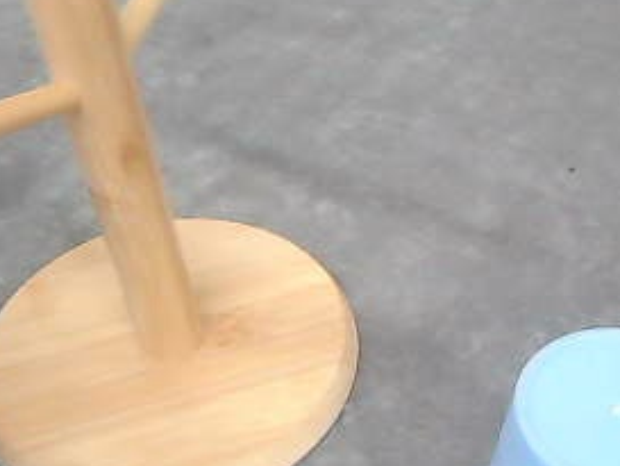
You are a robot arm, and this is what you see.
The distance from the camera to the wooden cup tree at (126,173) is thirty-five centimetres.
The Euclidean distance from the wooden cup tree at (126,173) to pixel (493,89) measures twenty-six centimetres.
The photo places pixel (493,89) at a depth of fifty-five centimetres.
Comparing pixel (26,339) and pixel (412,23), the smaller distance from the camera belongs to pixel (26,339).
The photo places pixel (478,258) at a depth of forty-six centimetres.
The distance from the camera to pixel (189,423) is thirty-nine centimetres.
